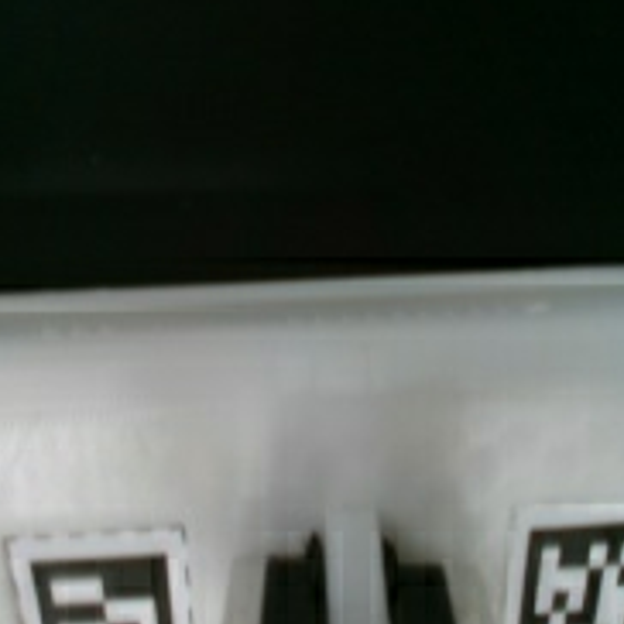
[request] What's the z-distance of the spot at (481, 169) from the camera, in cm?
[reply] Approximately 9.3 cm
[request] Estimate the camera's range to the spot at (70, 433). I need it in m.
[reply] Approximately 0.102 m
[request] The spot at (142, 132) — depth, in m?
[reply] Approximately 0.091 m
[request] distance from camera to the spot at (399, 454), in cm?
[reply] Approximately 10.5 cm
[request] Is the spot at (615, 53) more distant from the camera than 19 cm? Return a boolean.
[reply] False
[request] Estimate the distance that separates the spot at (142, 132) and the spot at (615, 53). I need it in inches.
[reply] Approximately 3.1 in
